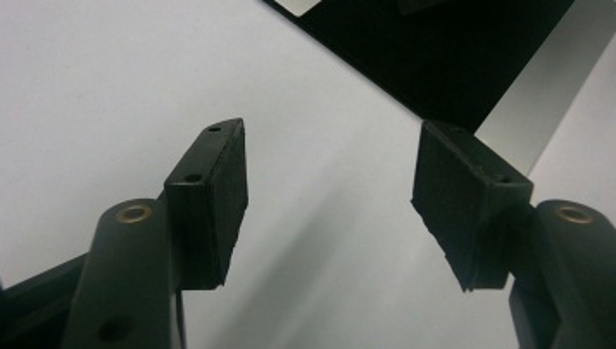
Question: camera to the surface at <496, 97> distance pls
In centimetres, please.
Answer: 18.6 centimetres

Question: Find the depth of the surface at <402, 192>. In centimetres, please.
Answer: 15.8 centimetres

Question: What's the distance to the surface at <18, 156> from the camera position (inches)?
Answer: 5.6 inches

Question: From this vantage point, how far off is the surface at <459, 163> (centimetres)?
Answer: 8.6 centimetres

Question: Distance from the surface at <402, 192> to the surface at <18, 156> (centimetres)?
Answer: 15.3 centimetres

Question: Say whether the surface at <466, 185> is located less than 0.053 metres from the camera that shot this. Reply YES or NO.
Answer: NO

